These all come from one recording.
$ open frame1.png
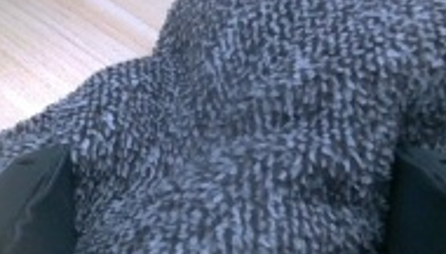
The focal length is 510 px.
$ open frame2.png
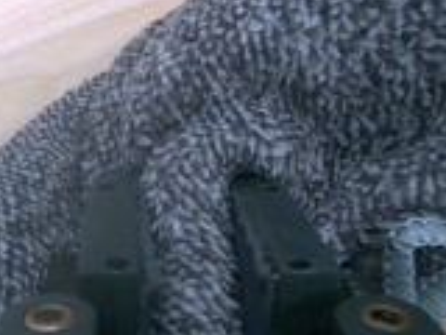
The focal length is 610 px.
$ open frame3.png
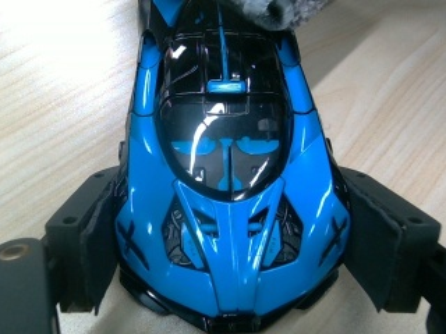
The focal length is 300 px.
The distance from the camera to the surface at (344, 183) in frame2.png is 98 mm.
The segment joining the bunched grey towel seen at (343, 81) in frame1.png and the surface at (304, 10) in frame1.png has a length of 16 mm.
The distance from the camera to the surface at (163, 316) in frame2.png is 81 mm.
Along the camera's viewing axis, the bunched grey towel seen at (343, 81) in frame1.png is 88 mm out.
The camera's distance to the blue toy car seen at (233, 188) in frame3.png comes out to 76 mm.
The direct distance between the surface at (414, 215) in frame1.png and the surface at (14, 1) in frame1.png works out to 141 mm.
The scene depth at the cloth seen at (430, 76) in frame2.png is 94 mm.
